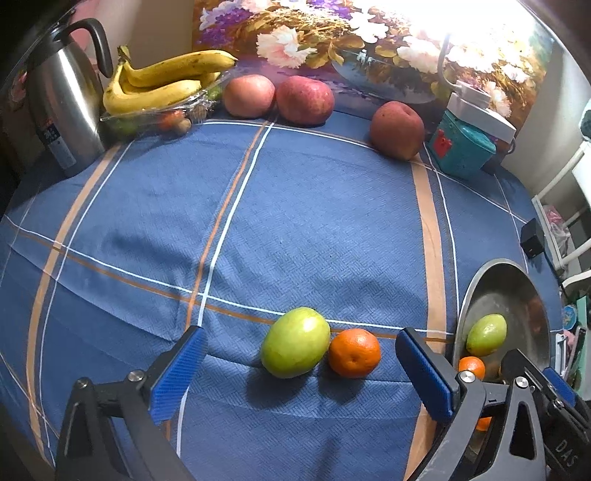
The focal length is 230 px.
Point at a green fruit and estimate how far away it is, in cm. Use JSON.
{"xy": [296, 343], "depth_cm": 13.0}
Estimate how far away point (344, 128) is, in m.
0.278
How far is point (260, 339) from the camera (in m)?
0.160
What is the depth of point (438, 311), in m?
0.182
